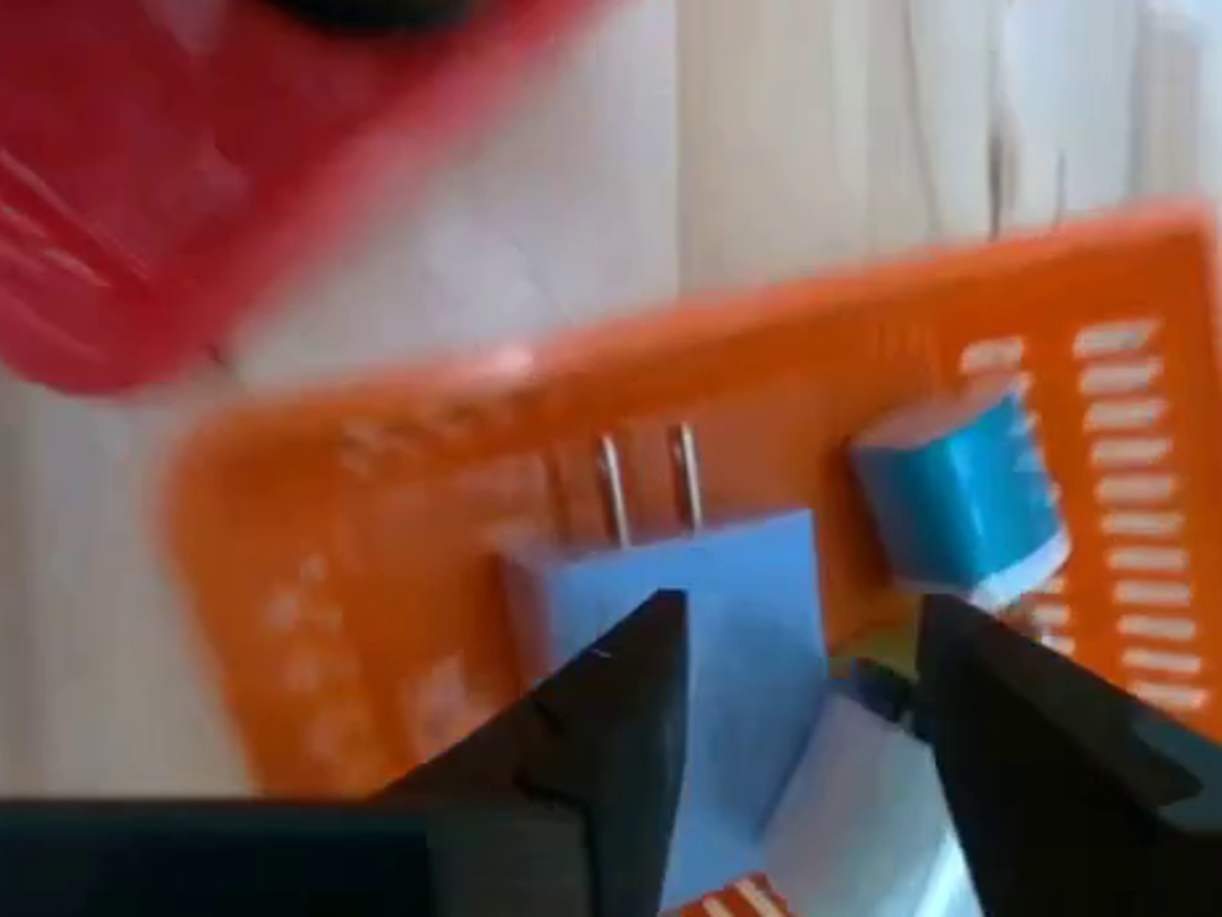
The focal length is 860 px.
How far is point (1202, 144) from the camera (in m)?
0.24
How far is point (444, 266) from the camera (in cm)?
14.1
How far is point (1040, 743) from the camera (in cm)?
7.3
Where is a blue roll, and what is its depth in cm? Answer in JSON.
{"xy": [960, 488], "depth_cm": 15.2}
